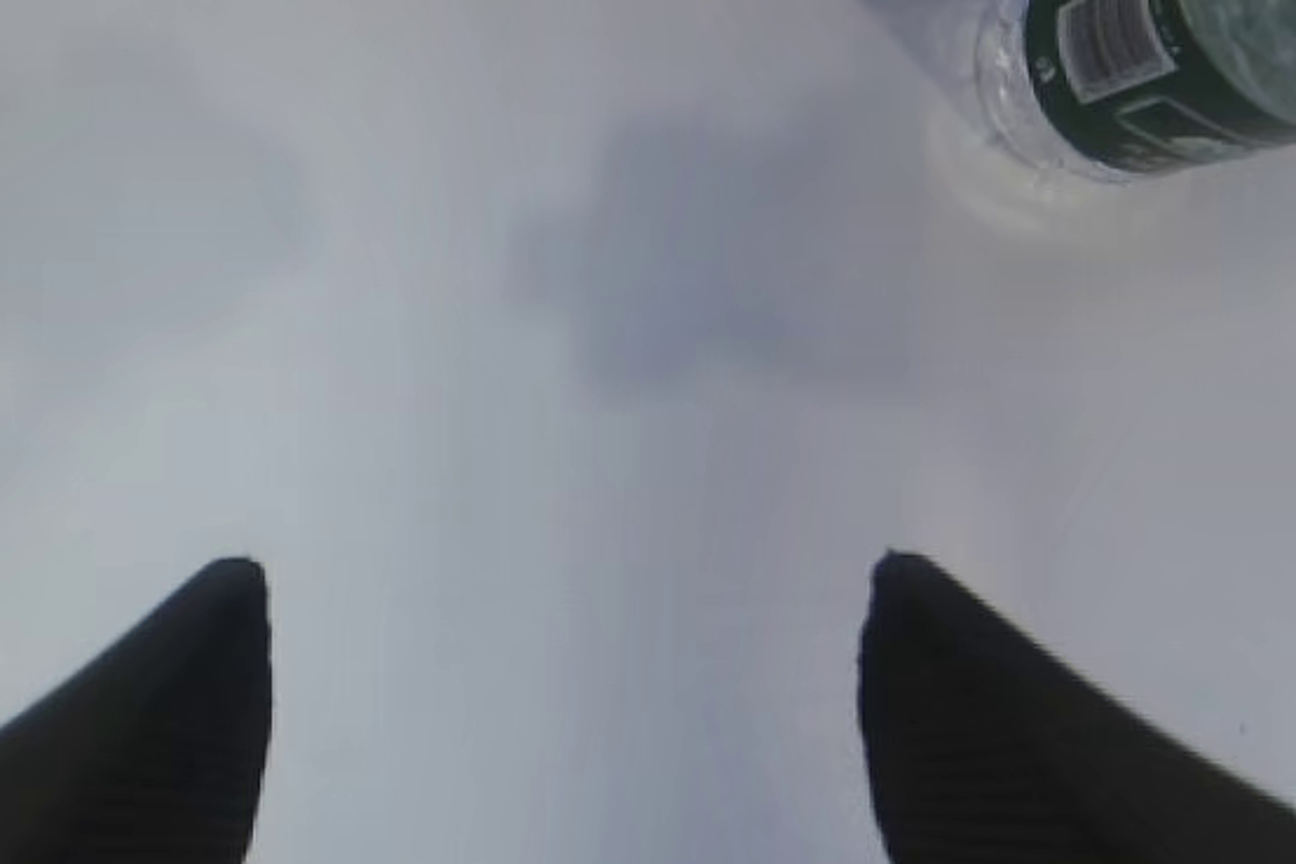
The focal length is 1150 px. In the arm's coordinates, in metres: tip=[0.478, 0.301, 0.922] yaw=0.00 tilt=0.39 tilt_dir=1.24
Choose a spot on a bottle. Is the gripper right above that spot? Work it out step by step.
Bottle: pixel (1137, 45)
Spot straight below the gripper: (474, 477)
Error right in the image ≈ 0.116 m
Error up in the image ≈ 0.087 m
Image right, in the arm's axes = (cos(yaw), sin(yaw)) = (cos(0.00), sin(0.00)) = (1.000, 0.000)
Image up, in the arm's axes = (-sin(yaw), cos(yaw)) = (0.000, 1.000)
Move = error right × image right + error up × image up = 0.116 × (1.000, 0.000) + 0.087 × (0.000, 1.000) = (0.116, 0.087) m
New position = tip + move = (0.478, 0.301) + (0.116, 0.087) = (0.594, 0.388) m
Length of the move = √(0.116² + 0.087²) = 0.145 m
Lined up (within 0.02 m)? 0.145 ≥ 0.02, so no
